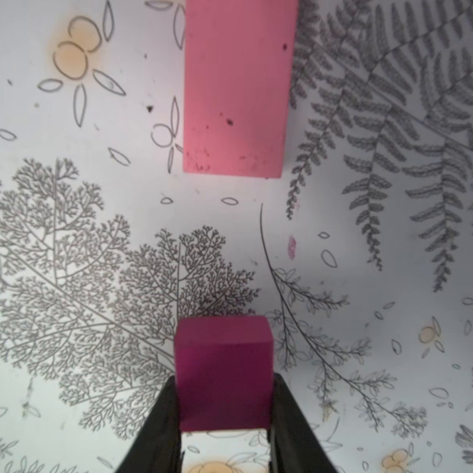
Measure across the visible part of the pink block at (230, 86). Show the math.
Real size ≈ 2.8 cm
Edge pixels: (185, 85), (288, 89)
Size in the image = √((288 - 185)² + (89 - 85)²) = 103 px
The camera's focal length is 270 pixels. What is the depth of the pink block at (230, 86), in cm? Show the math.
Depth = focal length × real size / size in the image = 270 × 2.8 / 103 = 7.3 cm
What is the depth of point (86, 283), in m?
0.095
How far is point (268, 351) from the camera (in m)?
0.079
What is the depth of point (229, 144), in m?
0.075
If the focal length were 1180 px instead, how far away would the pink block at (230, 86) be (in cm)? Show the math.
Depth = focal length × real size / size in the image = 1180 × 2.8 / 103 = 32.1 cm
